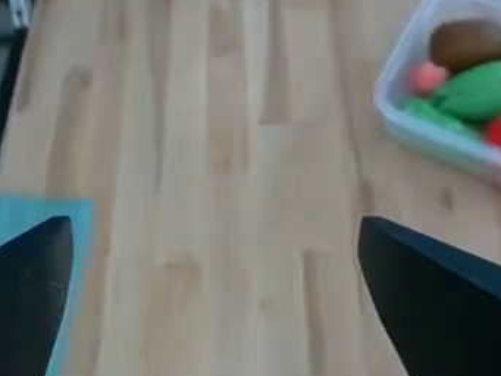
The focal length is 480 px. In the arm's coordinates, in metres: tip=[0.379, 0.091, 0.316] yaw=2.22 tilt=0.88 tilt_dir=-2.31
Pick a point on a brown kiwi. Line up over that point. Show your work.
Brown kiwi: pixel (470, 41)
Where the gripper would land: (282, 365)
Offset right in the picture ~ 0.200 m
Offset up in the picture ~ 0.268 m
Picture right, in the arm's axes = (cos(yaw), sin(yaw)) = (cos(2.22), sin(2.22)) = (-0.605, 0.797)
Picture up, in the arm's axes = (-sin(yaw), cos(yaw)) = (-0.797, -0.605)
Move = offset right * picture right + offset up * picture up = 0.200 * (-0.605, 0.797) + 0.268 * (-0.797, -0.605) = (-0.335, -0.003) m
Goal = tip + move = (0.379, 0.091) + (-0.335, -0.003) = (0.044, 0.088) m
Distance to move = sqrt((-0.335)**2 + (-0.003)**2) = 0.335 m
Lined up to begin with (within 0.02 m)? 0.335 >= 0.02, so no
